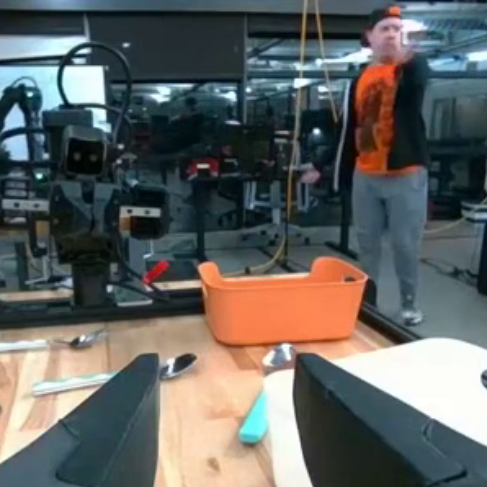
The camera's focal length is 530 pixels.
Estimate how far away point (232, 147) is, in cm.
428.0
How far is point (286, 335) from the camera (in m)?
0.652
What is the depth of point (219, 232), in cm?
516.7
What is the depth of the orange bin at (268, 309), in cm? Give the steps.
Physical span ≈ 18.9 cm
Edge pixels: (204, 304), (361, 297)
Span in the image = sqrt((361 - 204)^2 + (304 - 297)^2) = 157 px
Distance = focal length * physical span / span in the image = 530 * 18.9 / 157 = 63.8 cm
